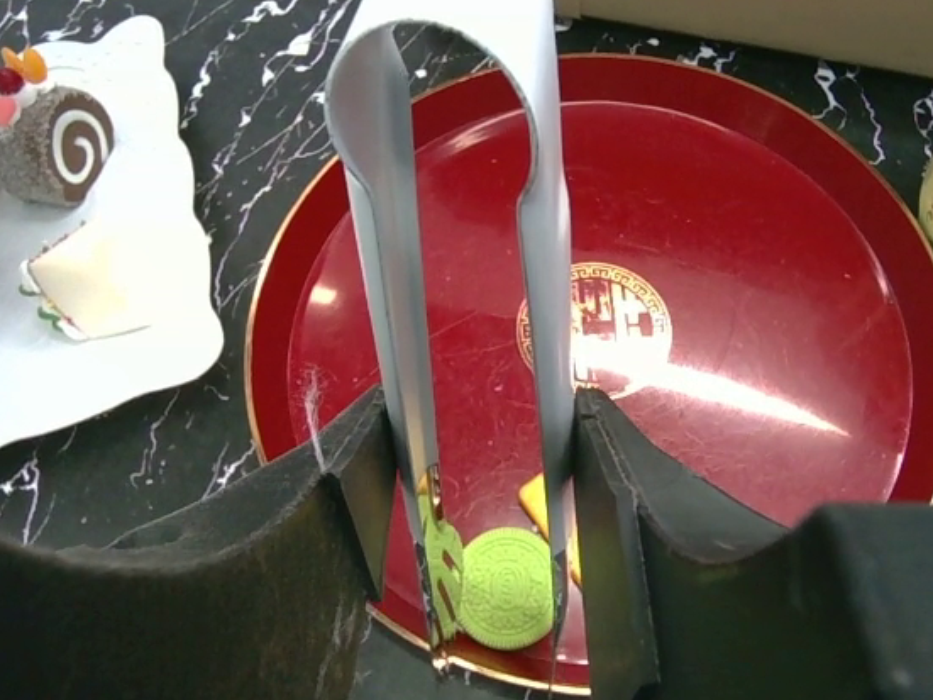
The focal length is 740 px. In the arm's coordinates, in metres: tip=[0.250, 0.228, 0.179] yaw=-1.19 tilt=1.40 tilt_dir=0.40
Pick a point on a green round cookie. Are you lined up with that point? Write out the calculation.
Green round cookie: at (508, 614)
Going straight down, the gripper lands at: (484, 404)
Gap right in the image: about -0.010 m (as if seen from straight overhead; perspective puts the point's pixel right of the landing spot)
Gap up in the image: about -0.019 m
Image right, in the arm's axes = (cos(yaw), sin(yaw)) = (cos(-1.19), sin(-1.19)) = (0.372, -0.928)
Image up, in the arm's axes = (-sin(yaw), cos(yaw)) = (0.928, 0.372)
Move = gap right * image right + gap up * image up = -0.010 * (0.372, -0.928) + (-0.019) * (0.928, 0.372) = (-0.021, 0.002) m
Goal = tip + move = (0.250, 0.228) + (-0.021, 0.002) = (0.229, 0.230) m
Distance to move = sqrt((-0.021)^2 + 0.002^2) = 0.021 m
Lined up (within 0.02 m)? 0.021 >= 0.02, so no
